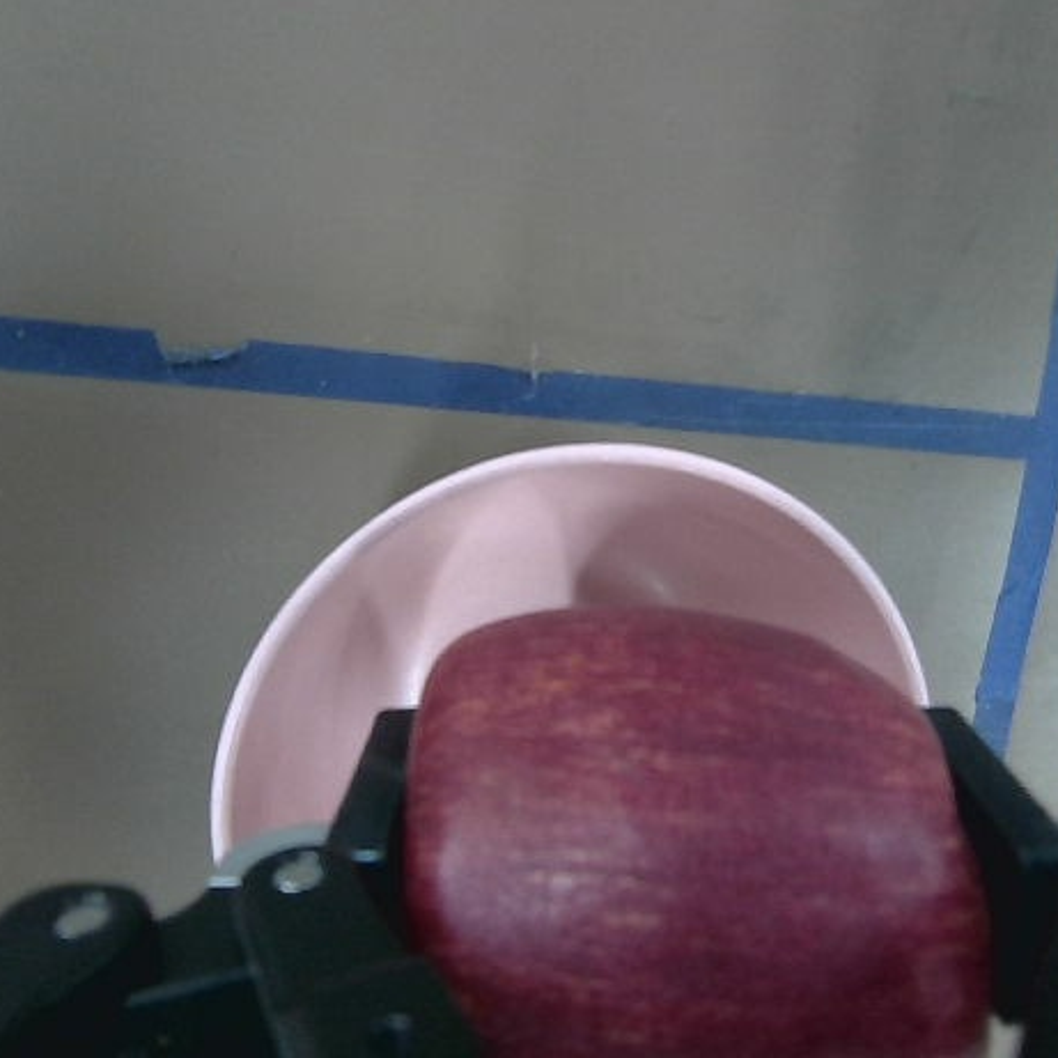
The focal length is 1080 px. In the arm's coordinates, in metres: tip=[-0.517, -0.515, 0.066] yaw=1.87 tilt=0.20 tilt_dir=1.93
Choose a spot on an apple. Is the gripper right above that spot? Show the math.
Apple: pixel (687, 845)
Where the gripper would land: (667, 763)
Offset right in the picture ≈ -0.009 m
Offset up in the picture ≈ 0.011 m (measured in the arm's xy plane; from this camera angle, the point appears below the landing spot)
Picture right, in the arm's axes = (cos(yaw), sin(yaw)) = (cos(1.87), sin(1.87)) = (-0.295, 0.956)
Picture up, in the arm's axes = (-sin(yaw), cos(yaw)) = (-0.956, -0.295)
Move = offset right * picture right + offset up * picture up = -0.009 * (-0.295, 0.956) + 0.011 * (-0.956, -0.295) = (-0.008, -0.012) m
Target = tip + move = (-0.517, -0.515) + (-0.008, -0.012) = (-0.525, -0.527) m
Length of the move = sqrt((-0.008)^2 + (-0.012)^2) = 0.014 m
Lined up (within 0.02 m)? 0.014 < 0.02, so yes
